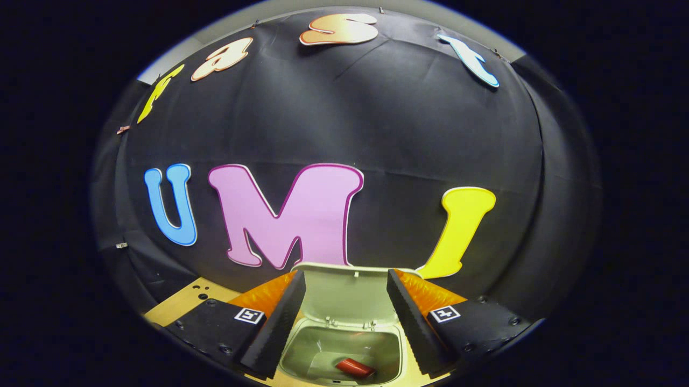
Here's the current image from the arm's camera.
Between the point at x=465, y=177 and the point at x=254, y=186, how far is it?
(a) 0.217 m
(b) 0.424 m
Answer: (b) 0.424 m
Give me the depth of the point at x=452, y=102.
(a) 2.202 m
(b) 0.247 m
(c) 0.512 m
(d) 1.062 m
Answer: (b) 0.247 m
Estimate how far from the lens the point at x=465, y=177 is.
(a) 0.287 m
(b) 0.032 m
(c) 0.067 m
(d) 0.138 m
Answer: (a) 0.287 m
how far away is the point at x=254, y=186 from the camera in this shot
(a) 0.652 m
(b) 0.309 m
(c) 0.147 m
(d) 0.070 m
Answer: (b) 0.309 m
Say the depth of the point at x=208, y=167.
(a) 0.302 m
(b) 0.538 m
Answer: (a) 0.302 m
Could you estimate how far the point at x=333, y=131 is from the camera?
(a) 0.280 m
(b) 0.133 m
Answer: (a) 0.280 m
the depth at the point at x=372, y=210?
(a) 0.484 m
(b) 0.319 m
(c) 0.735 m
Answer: (b) 0.319 m
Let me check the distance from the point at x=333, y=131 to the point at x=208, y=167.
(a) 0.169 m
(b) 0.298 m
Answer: (b) 0.298 m
